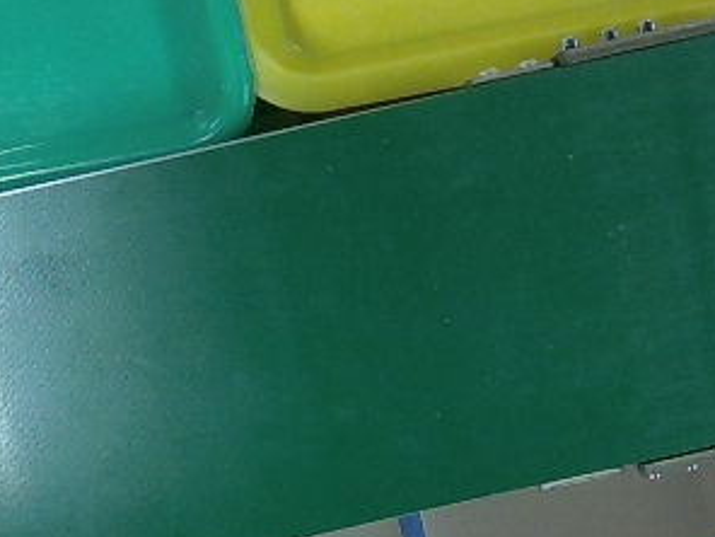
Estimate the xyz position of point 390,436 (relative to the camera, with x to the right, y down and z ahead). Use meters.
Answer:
(0.012, 0.063, 0.417)

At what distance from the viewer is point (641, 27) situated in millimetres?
412

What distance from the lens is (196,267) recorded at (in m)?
0.42

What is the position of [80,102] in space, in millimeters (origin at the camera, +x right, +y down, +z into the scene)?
(-112, -67, 477)

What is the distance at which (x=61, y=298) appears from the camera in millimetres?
419

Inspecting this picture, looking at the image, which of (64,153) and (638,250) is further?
(64,153)

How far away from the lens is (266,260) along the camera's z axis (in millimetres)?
415

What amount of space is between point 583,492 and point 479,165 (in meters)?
0.17

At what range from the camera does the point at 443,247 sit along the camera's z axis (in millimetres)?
413

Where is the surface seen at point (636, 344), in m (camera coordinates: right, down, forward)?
(0.104, 0.028, 0.412)

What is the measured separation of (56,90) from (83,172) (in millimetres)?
40

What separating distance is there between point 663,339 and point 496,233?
74 mm

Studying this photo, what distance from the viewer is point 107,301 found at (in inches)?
16.47

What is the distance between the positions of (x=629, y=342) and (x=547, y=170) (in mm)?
71

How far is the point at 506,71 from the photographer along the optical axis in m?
0.41

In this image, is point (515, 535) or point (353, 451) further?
point (515, 535)

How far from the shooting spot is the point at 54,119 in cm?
47.8

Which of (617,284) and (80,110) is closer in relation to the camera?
(617,284)

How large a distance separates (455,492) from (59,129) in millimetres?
220

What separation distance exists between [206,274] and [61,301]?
53 millimetres

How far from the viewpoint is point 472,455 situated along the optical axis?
41.7cm
